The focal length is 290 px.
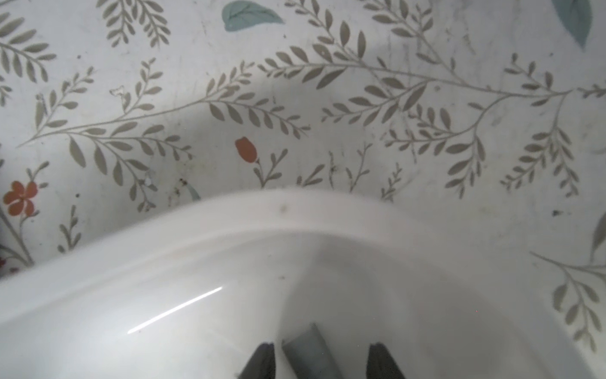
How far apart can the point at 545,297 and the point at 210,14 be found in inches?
6.27

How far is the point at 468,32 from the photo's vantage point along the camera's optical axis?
10.7cm

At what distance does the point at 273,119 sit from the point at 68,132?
77 millimetres

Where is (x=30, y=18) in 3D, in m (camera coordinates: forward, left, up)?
(0.119, 0.103, 0.061)

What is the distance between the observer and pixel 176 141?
4.41 inches

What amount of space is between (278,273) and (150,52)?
0.300 feet

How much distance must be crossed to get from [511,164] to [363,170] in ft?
0.18

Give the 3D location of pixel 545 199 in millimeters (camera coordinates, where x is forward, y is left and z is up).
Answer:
(101, -90, -3)

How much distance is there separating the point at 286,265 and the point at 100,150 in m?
0.08

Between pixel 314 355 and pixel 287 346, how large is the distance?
0.01m

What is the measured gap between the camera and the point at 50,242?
113mm

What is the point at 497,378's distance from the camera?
97 mm

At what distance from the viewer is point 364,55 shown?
0.358 ft

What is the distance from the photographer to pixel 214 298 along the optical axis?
0.343 feet

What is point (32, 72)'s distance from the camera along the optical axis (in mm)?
117

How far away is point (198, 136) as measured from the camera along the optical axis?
4.39 inches

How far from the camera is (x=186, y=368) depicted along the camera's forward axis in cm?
10.4

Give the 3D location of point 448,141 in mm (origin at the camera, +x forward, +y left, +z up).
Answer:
(105, -55, 17)
